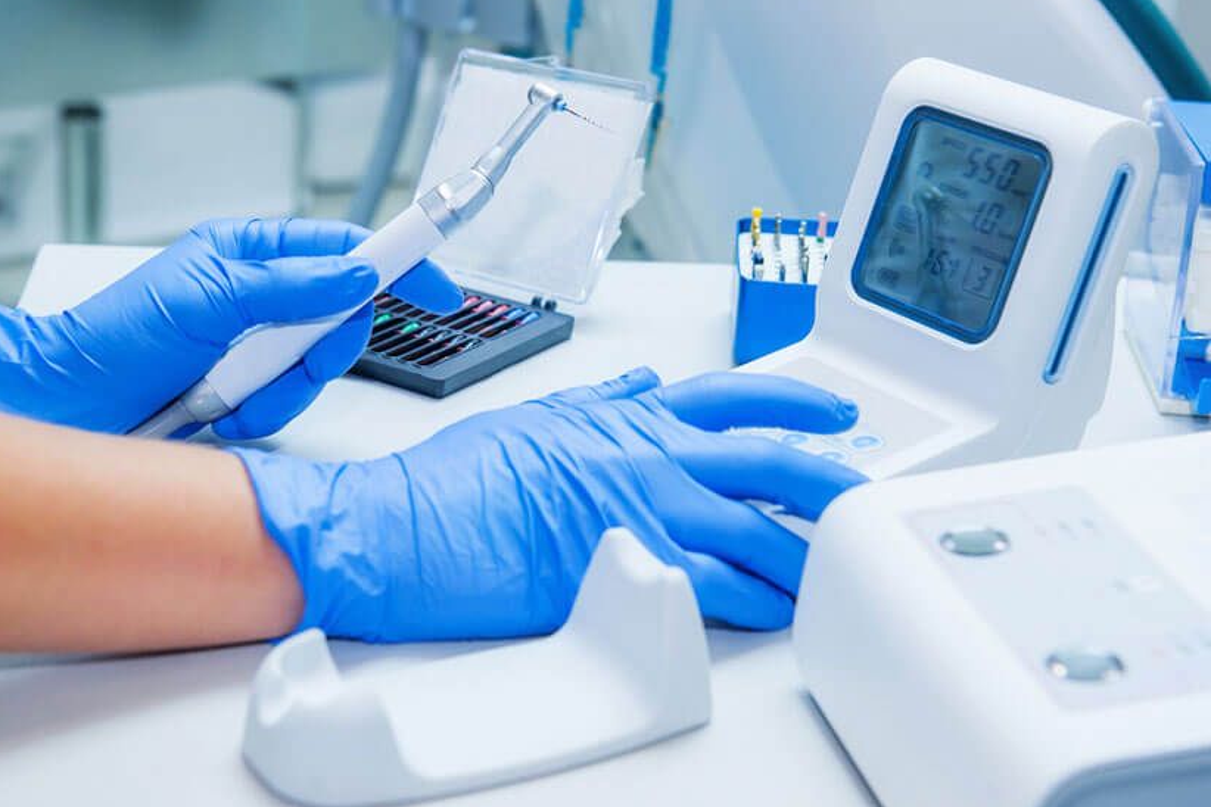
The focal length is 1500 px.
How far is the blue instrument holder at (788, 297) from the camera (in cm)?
89.9
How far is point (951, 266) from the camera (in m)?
0.72
